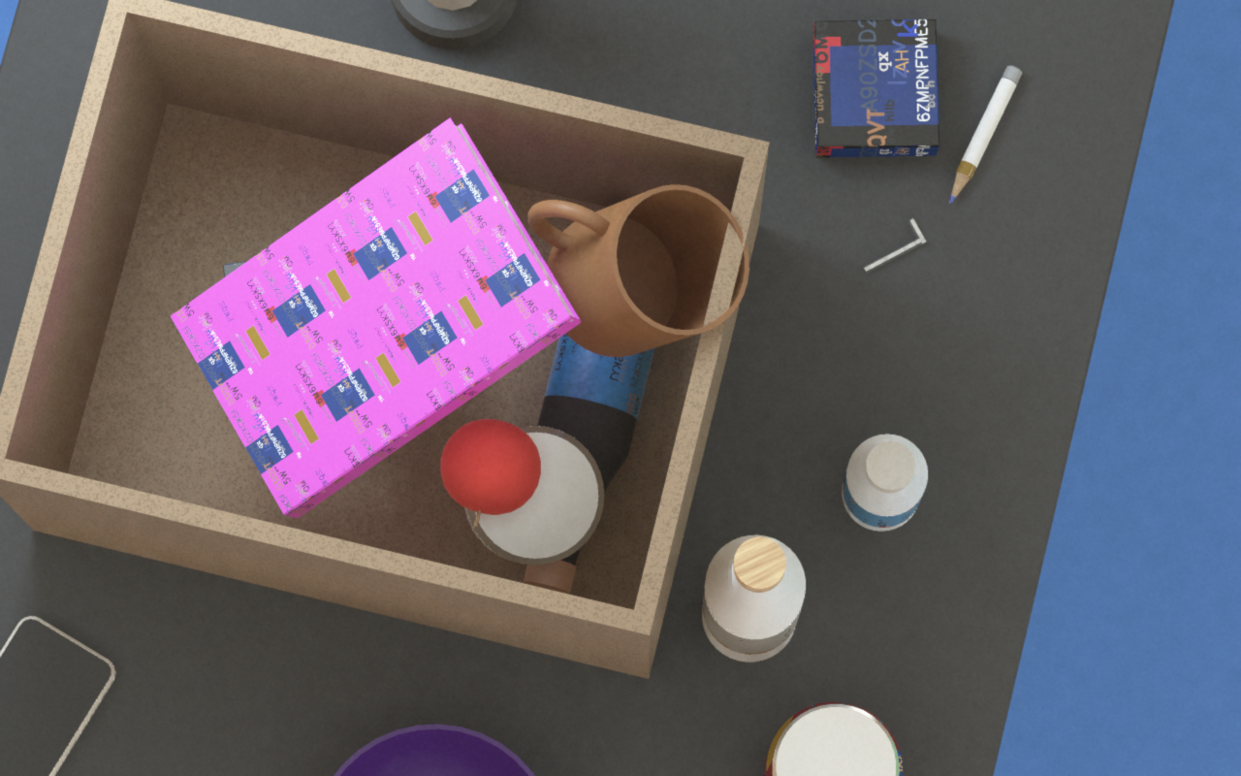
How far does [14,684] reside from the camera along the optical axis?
2.612m

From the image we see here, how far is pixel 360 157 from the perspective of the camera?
2678 mm

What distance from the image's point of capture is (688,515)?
103.85 inches

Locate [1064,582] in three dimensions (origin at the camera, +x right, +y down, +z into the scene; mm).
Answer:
(370, 162, 3482)

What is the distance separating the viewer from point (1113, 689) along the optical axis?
3465mm

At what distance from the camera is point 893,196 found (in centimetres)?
267.5

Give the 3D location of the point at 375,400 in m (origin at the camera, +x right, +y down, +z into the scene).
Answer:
(-0.144, 0.007, 2.455)

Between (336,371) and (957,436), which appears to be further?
(957,436)

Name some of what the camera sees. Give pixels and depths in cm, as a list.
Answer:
- bottle (884, 482): 253.6 cm

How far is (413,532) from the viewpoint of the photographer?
2.634m

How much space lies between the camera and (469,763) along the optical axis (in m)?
2.590

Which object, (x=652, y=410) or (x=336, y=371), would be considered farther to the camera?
(x=652, y=410)

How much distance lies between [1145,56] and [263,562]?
0.663 metres

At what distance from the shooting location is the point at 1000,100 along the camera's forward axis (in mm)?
2675

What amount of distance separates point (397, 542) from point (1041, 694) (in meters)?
0.978

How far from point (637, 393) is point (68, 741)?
0.416 metres

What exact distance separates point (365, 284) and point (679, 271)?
0.639ft

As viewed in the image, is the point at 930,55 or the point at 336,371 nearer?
the point at 336,371
